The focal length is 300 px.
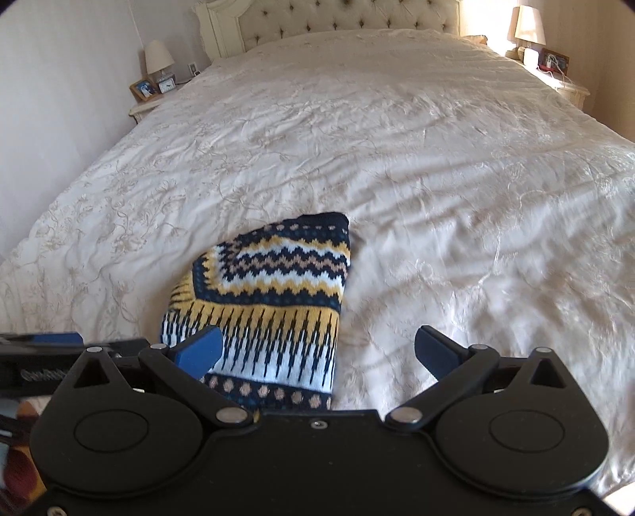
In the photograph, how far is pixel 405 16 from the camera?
1.193 meters

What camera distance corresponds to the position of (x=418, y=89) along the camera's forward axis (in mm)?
772

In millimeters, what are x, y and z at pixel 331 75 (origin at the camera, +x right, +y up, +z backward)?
(42, 699, -951)

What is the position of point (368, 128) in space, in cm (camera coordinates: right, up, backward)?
(11.1, 30.9, -62.6)

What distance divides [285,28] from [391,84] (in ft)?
3.481

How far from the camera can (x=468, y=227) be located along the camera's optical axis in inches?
15.40

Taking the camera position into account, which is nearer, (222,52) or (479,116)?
(479,116)

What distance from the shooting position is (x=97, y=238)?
51.7 cm

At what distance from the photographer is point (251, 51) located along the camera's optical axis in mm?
1354

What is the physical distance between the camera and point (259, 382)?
0.902ft

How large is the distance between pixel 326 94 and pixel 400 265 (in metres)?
0.695

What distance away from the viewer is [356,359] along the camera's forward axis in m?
0.303

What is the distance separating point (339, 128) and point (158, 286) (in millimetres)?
514

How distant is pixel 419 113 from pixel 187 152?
0.614 m

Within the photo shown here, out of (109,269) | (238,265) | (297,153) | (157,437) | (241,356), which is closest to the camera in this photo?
(157,437)

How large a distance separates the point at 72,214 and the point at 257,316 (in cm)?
70.2

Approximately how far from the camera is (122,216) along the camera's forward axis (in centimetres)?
54.9

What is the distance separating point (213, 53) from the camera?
4.876ft

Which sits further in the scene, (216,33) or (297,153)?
(216,33)

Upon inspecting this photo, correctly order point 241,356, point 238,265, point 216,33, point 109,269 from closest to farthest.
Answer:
point 241,356 < point 238,265 < point 109,269 < point 216,33

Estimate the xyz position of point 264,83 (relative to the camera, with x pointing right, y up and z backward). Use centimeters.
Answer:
(-22.1, 71.2, -101.0)

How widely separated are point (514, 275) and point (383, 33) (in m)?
1.455

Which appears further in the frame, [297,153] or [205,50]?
[205,50]
